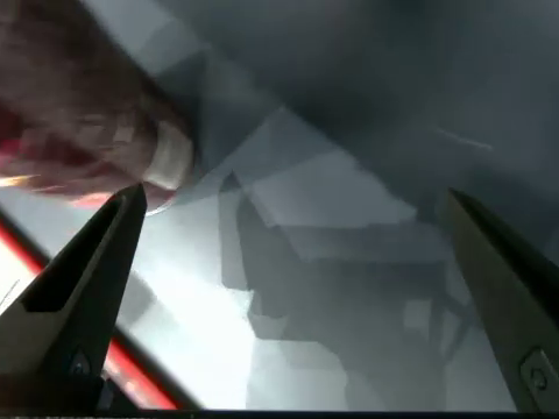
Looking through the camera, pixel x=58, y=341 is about 6.7 centimeters away.
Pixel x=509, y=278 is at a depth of 8.7 centimeters.
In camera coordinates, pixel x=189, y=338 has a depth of 19.4 centimeters.
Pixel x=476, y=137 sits 20.4 centimeters from the camera.
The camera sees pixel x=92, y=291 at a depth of 8.1 centimeters.
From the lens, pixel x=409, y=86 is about 20.9 centimeters away.
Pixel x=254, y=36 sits 21.7 centimeters from the camera.
